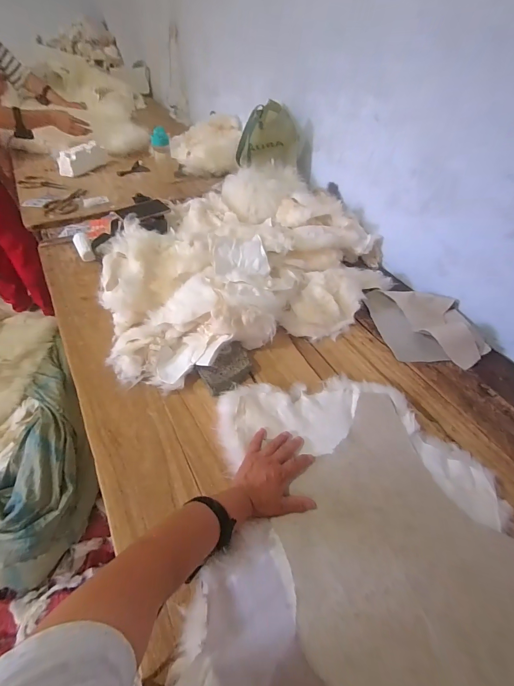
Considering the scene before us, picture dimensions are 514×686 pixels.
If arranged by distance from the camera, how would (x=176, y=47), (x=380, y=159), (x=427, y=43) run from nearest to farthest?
(x=427, y=43) → (x=380, y=159) → (x=176, y=47)

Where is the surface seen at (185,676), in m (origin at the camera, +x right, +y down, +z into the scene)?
(-0.083, 0.390, 0.368)

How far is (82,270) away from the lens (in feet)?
3.173

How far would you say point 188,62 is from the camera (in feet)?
6.313

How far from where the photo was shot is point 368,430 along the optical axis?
60.2 centimetres

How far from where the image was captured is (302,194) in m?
1.102

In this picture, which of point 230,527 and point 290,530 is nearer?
point 230,527

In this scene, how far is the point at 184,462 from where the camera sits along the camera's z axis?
0.578 m

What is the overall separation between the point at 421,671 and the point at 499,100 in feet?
3.403

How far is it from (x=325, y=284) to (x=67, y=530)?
1.149 meters

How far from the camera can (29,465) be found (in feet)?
3.109

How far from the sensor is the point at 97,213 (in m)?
1.217

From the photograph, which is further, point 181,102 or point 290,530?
point 181,102

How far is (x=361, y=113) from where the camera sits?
38.27 inches

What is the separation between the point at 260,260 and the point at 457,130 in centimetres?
58.0

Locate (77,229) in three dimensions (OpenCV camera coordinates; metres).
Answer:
(-0.683, -0.431, 1.193)

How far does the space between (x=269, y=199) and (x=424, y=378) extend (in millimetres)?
748

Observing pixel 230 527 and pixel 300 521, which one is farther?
pixel 300 521

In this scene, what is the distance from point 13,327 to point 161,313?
991 mm

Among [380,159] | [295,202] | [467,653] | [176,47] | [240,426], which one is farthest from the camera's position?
[176,47]

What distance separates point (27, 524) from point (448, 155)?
1.530 m

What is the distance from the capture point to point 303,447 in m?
0.589

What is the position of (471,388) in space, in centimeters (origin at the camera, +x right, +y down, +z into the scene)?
(51.1, 10.9, 74.8)
